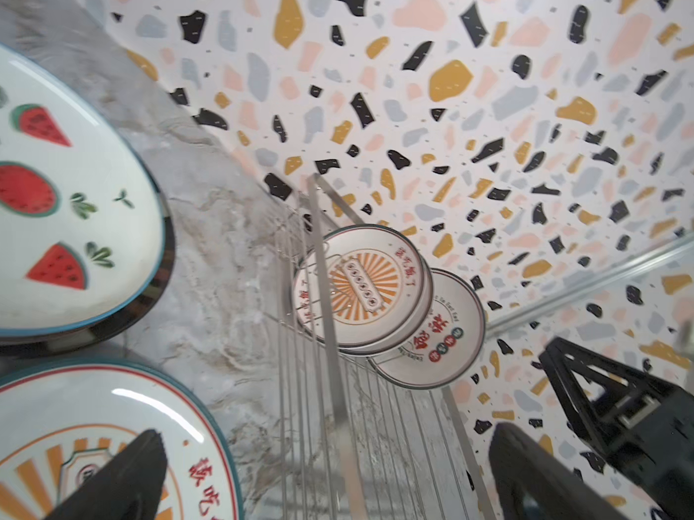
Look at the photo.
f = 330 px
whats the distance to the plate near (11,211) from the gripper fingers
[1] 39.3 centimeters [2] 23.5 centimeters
2
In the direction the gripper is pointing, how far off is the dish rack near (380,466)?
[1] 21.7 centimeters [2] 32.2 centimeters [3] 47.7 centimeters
1
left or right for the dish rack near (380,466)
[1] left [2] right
2
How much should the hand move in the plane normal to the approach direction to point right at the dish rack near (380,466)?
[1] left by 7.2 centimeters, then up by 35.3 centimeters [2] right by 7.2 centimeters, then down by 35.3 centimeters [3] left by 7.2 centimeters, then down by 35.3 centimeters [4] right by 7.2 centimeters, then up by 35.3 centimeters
2
